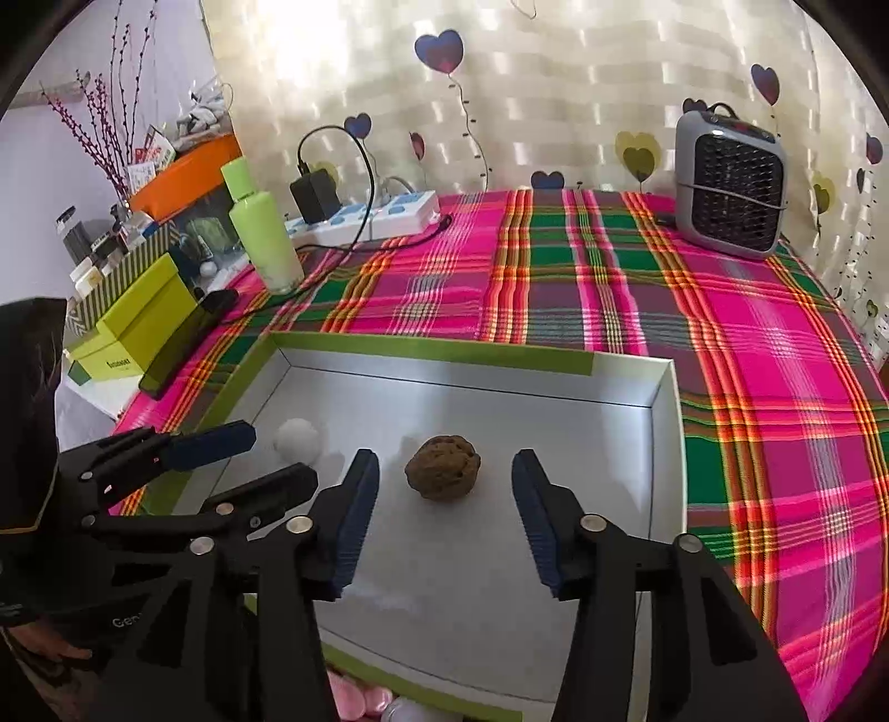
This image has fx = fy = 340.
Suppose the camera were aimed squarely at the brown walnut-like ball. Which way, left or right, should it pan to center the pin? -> left
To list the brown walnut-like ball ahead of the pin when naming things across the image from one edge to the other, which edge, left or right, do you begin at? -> right
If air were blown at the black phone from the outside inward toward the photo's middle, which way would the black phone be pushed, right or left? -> right
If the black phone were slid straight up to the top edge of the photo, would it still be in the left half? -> yes
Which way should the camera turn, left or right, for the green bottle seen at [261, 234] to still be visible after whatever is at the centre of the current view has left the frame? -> left
